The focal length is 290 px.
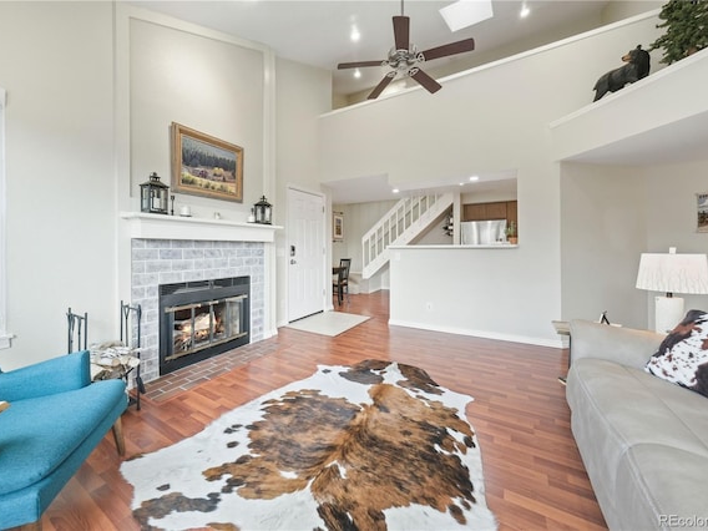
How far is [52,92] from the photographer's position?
7.09ft

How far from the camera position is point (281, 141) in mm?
4486

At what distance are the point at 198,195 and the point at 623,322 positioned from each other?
17.8 feet

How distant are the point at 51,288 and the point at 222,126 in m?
2.41

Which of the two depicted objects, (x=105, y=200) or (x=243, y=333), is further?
(x=243, y=333)

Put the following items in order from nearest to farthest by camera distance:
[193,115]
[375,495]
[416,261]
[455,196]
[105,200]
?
[375,495], [105,200], [193,115], [416,261], [455,196]

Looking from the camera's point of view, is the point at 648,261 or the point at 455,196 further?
the point at 455,196

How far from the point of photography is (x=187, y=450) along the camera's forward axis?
5.63 feet

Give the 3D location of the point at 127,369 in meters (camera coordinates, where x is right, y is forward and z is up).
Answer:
(-1.67, 2.08, -0.77)

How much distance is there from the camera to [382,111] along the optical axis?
464 centimetres

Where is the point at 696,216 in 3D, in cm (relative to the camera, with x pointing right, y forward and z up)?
(386, 354, 56)

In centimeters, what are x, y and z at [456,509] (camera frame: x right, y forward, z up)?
(47, 139, -113)

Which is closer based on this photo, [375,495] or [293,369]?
[375,495]

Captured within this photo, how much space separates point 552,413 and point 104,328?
3.69 m

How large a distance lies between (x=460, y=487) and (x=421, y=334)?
2.73m

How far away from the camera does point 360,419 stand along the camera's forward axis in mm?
2073

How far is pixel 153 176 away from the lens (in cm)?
269

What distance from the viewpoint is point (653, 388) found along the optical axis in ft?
5.06

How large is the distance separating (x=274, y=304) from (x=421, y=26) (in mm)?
4534

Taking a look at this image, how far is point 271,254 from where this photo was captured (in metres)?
4.09

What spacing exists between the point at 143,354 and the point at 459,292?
12.6 ft

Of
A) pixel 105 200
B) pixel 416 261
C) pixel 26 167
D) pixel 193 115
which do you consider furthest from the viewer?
pixel 416 261

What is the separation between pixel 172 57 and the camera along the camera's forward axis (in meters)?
3.00
